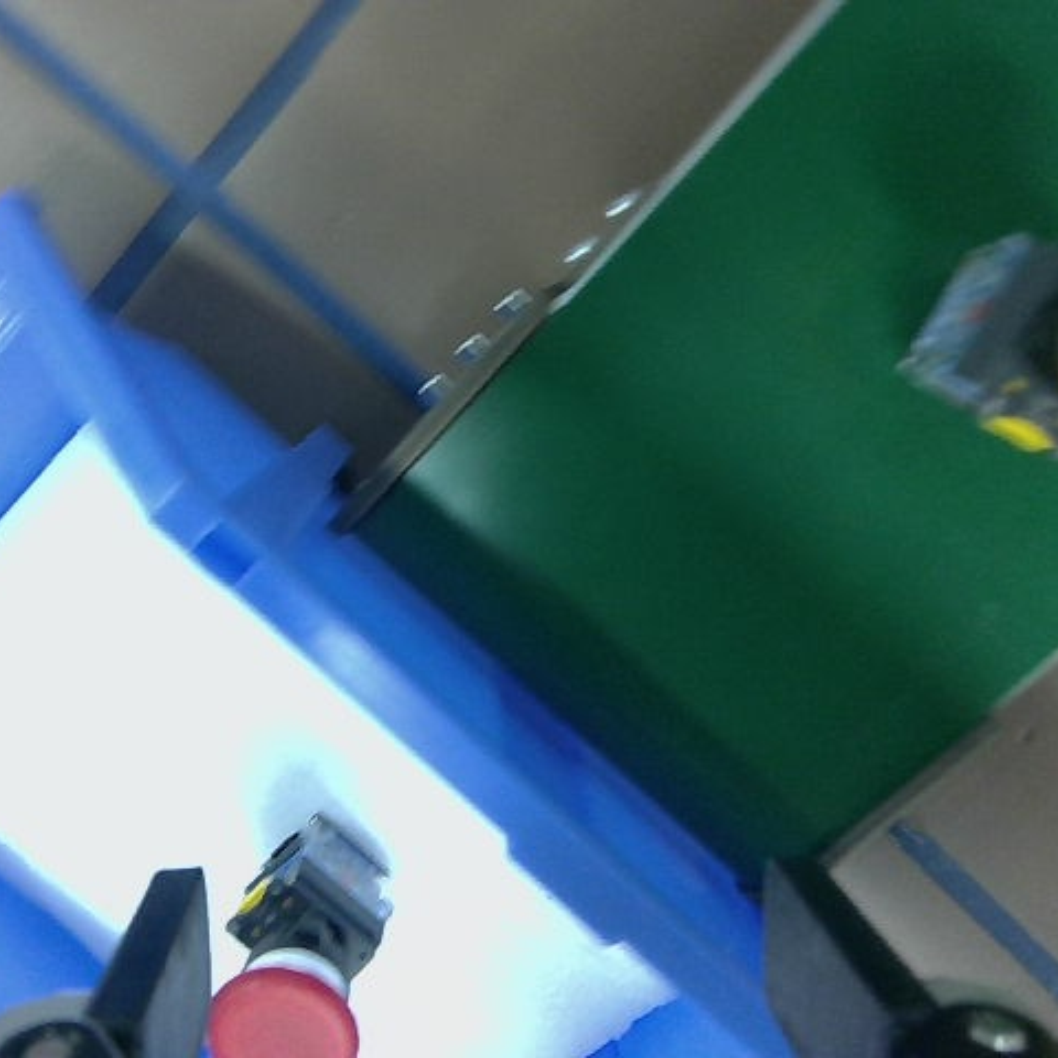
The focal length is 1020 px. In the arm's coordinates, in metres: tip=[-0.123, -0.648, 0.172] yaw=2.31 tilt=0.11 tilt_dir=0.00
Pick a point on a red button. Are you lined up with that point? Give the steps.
Red button: pixel (274, 1012)
Going straight down, the gripper lands at: (480, 783)
Error right in the image ≈ -0.051 m
Error up in the image ≈ -0.075 m
Image right, in the arm's axes = (cos(yaw), sin(yaw)) = (cos(2.31), sin(2.31)) = (-0.674, 0.739)
Image up, in the arm's axes = (-sin(yaw), cos(yaw)) = (-0.739, -0.674)
Move = error right × image right + error up × image up = -0.051 × (-0.674, 0.739) + (-0.075) × (-0.739, -0.674) = (0.090, 0.013) m
Goal = tip + move = (-0.123, -0.648) + (0.090, 0.013) = (-0.033, -0.635) m
Length of the move = √(0.090² + 0.013²) = 0.091 m
Lined up (within 0.02 m)? 0.091 ≥ 0.02, so no
